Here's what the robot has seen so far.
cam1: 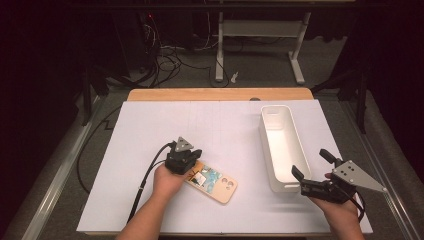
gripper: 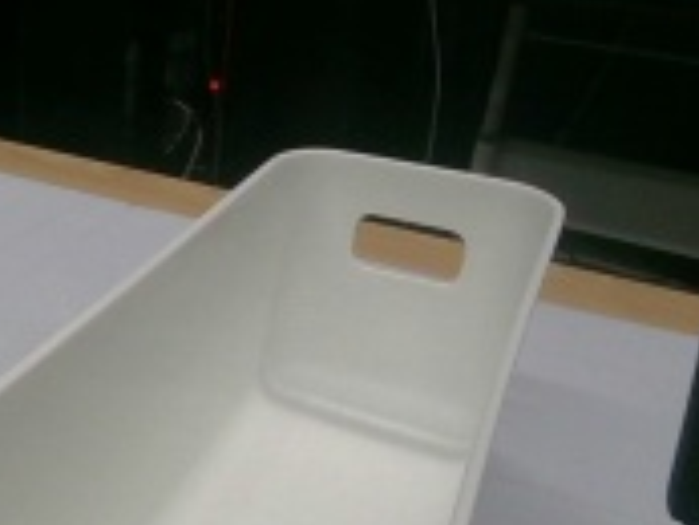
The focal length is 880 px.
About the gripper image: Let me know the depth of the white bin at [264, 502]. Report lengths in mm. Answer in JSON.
{"value_mm": 293}
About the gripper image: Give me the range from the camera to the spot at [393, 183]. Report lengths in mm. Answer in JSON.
{"value_mm": 330}
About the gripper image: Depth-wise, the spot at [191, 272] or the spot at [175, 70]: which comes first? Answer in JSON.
{"value": "spot at [191, 272]"}
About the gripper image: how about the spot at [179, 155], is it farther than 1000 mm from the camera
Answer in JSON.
{"value": true}
